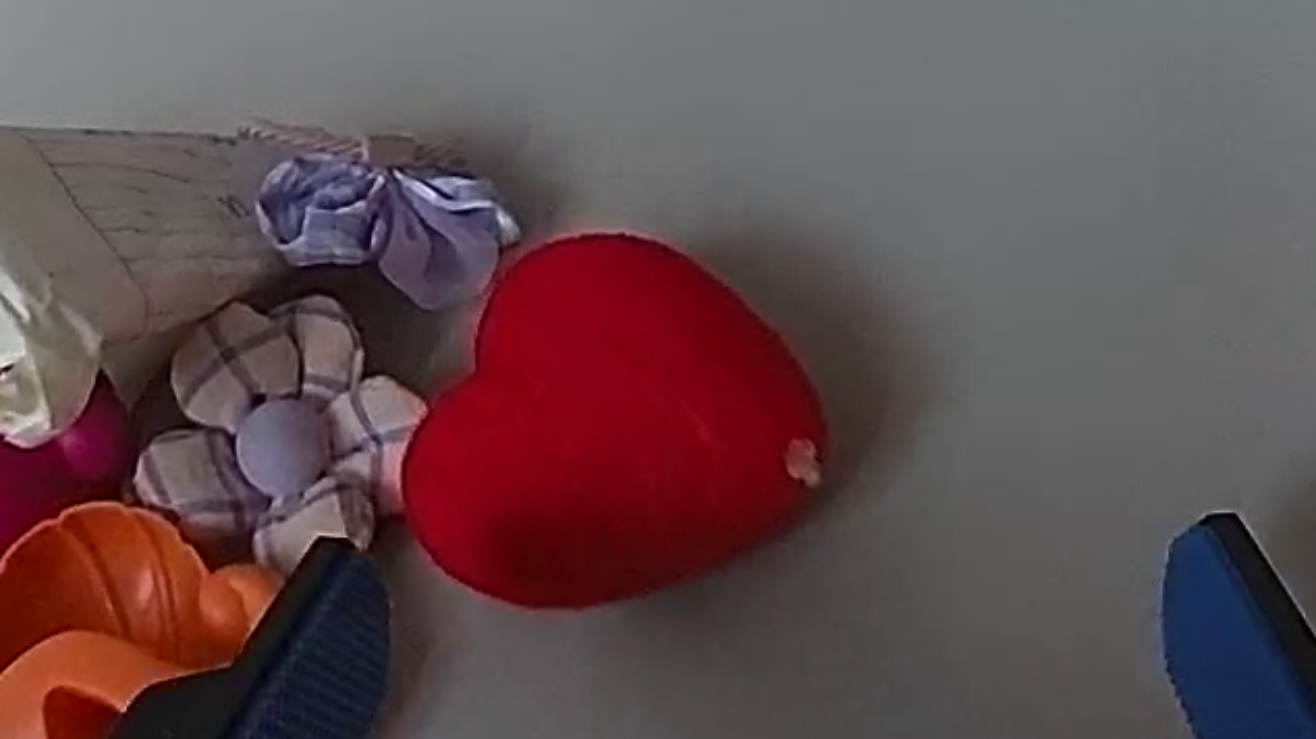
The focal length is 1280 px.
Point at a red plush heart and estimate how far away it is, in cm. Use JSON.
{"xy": [629, 432], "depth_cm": 14.0}
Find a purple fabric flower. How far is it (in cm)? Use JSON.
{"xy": [434, 225], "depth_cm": 17.8}
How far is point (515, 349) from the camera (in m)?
0.15
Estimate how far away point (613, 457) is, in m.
0.14
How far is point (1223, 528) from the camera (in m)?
0.11
